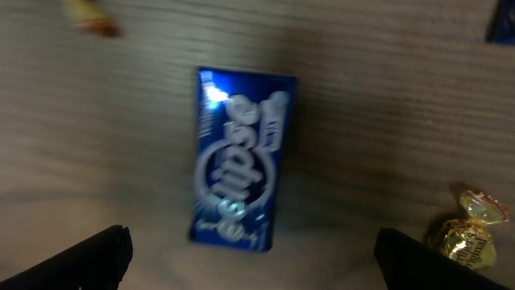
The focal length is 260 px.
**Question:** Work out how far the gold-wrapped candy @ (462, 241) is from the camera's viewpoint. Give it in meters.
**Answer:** 0.123 m.

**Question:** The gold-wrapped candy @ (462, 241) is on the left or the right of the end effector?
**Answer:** Right.

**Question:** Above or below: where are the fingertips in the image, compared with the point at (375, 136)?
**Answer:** Below.

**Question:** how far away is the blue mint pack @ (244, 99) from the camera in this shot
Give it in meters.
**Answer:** 0.099 m.

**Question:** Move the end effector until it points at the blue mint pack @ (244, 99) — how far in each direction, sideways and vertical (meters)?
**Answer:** Left: 0.005 m; up: 0.043 m.

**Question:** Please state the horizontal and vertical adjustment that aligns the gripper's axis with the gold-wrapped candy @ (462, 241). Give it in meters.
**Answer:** Right: 0.096 m; down: 0.023 m.

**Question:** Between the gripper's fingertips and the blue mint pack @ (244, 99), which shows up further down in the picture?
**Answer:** The gripper's fingertips.

